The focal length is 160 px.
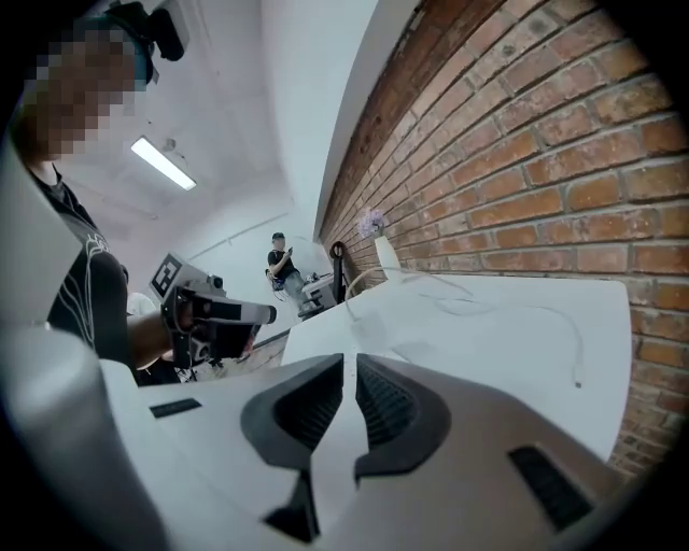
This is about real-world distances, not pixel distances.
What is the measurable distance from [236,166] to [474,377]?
3529 mm

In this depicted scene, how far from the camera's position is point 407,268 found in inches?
30.09

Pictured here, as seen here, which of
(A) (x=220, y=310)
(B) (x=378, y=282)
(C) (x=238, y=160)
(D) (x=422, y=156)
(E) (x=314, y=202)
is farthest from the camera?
(C) (x=238, y=160)

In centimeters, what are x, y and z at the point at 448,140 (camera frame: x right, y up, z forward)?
(26.6, 35.0, 30.6)

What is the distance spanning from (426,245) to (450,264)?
117 millimetres

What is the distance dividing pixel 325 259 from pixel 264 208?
1533mm

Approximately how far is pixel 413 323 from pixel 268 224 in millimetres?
3075

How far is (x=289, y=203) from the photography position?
9.301 feet

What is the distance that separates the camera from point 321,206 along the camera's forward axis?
53.72 inches

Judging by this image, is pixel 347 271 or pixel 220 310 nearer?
pixel 220 310

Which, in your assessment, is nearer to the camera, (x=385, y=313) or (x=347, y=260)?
(x=385, y=313)

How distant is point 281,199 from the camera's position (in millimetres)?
2799

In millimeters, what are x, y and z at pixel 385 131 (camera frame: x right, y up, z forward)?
(149, 530, 475)

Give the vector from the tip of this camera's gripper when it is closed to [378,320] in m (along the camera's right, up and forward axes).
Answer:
(0.100, -0.076, 0.340)

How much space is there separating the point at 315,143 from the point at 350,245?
2.875 ft

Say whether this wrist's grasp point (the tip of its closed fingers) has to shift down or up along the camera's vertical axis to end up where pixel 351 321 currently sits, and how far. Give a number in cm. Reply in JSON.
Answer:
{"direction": "down", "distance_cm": 9.9}

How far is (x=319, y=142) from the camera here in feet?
2.30

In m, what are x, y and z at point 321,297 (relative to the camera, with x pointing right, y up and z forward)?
(-0.341, -0.318, 2.235)

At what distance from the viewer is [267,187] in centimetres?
273.0

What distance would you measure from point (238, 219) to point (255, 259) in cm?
86.7

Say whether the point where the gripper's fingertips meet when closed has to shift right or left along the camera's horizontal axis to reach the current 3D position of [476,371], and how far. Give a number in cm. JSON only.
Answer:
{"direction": "right", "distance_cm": 17.9}

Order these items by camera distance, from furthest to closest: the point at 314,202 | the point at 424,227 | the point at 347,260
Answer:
the point at 347,260 → the point at 314,202 → the point at 424,227

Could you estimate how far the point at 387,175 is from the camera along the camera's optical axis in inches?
23.77

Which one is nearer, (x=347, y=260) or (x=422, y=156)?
(x=422, y=156)

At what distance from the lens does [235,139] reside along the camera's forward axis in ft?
5.41

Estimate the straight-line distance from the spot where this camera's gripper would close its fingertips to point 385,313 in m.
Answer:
0.38

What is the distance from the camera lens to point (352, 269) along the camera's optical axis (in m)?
1.72
